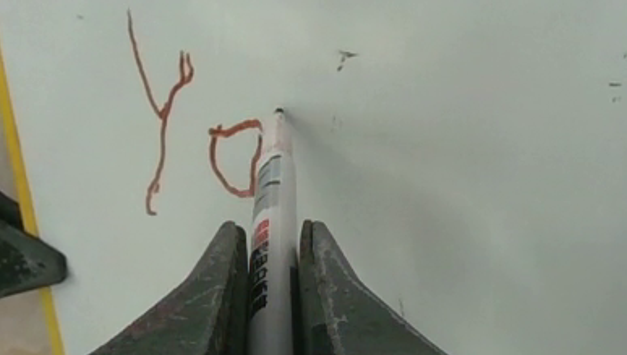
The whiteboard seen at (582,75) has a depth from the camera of 18.7 cm.
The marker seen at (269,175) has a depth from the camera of 16.9 cm.
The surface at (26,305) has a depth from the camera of 42.8 cm.
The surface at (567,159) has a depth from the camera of 19.8 cm.
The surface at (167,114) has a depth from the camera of 23.3 cm.
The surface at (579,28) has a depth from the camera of 18.2 cm.
